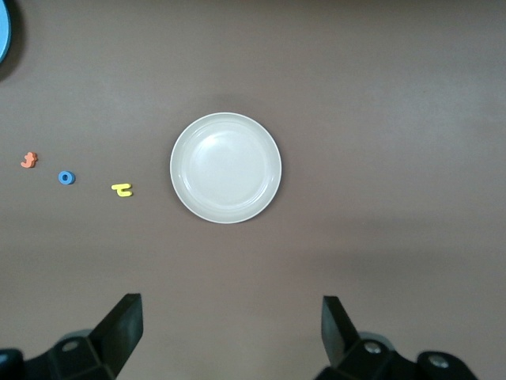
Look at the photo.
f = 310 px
how much sideways and how much vertical for the gripper to target the beige plate at <225, 167>
Answer in m.
Left 0.039 metres and up 0.056 metres

How far forward must the end effector still travel before its fingertips draw level with the beige plate at <225, 167> in m?
~0.411 metres

